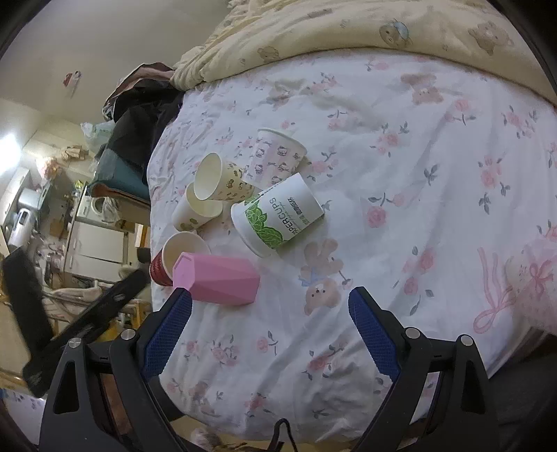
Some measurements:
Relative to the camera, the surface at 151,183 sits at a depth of 0.58 m.
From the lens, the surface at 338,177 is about 0.23 m away.
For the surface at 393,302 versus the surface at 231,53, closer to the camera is the surface at 393,302.
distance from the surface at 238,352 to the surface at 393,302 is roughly 0.20 m
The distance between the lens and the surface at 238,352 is 0.25 m.
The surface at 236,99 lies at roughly 0.44 m from the camera.
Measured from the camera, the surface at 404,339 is 0.06 m away.
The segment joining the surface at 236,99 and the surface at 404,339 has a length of 0.53 m.
